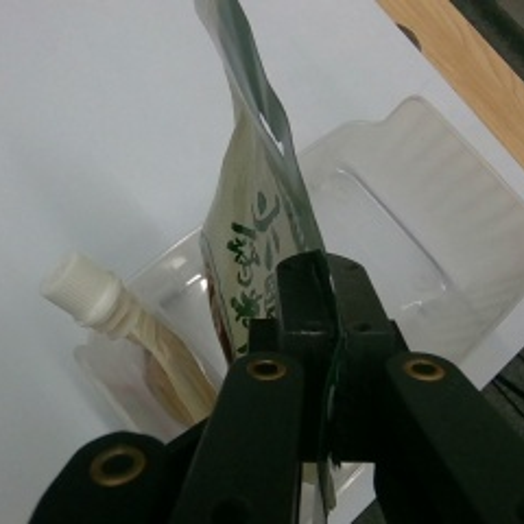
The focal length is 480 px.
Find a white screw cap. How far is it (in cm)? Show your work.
Location: (84, 289)
Endpoints: (56, 269), (113, 310)
Size in the image = √((113 − 56)² + (310 − 269)²) = 70 px
Actual size ≈ 2.0 cm
Distance = focal length × actual size ÷ size in the image = 480 × 2.0 ÷ 70 = 13.7 cm
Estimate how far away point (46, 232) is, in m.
0.305
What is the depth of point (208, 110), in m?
0.351
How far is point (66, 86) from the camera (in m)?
0.336
